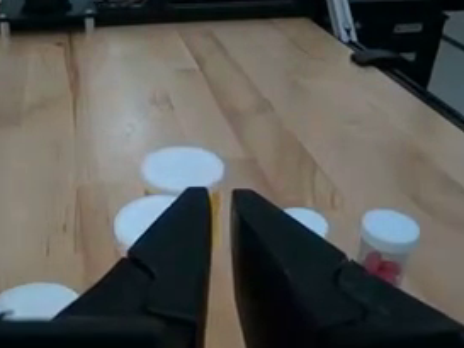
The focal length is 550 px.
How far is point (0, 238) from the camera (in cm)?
34.2
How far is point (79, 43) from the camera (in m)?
0.661
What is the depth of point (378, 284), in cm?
6.8
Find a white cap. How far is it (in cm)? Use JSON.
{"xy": [391, 230], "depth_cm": 26.4}
